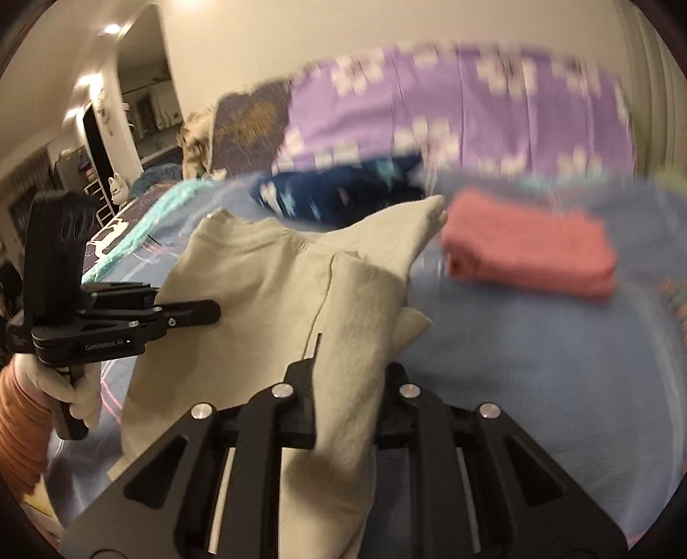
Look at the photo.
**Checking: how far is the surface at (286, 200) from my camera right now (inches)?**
The camera is 18.0 inches from the surface at (286, 200).

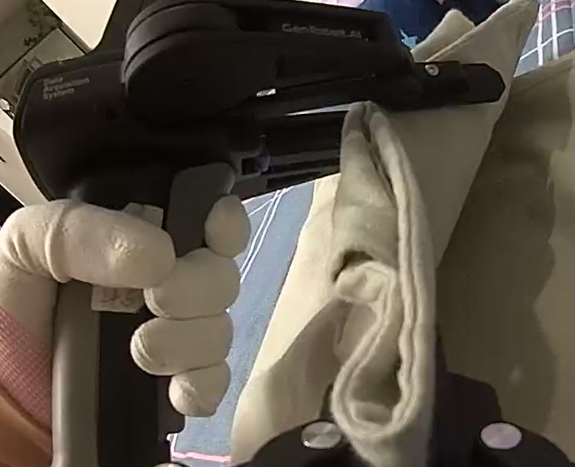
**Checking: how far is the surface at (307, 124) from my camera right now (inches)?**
The camera is 8.2 inches from the surface at (307, 124).

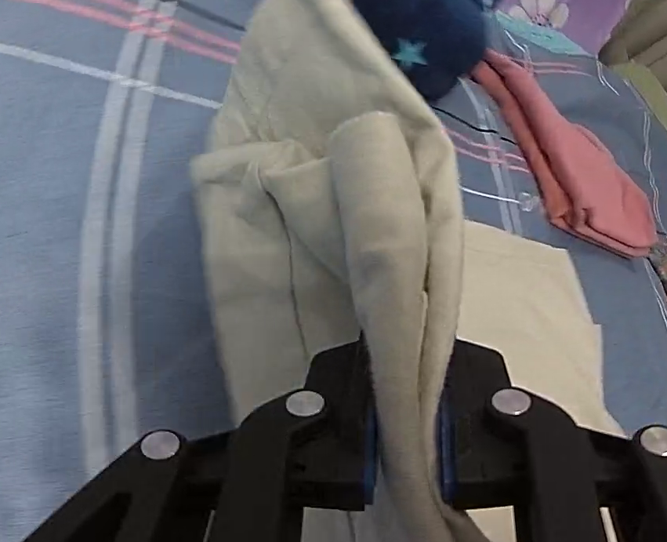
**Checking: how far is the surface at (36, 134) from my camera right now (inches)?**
The camera is 7.0 inches from the surface at (36, 134).

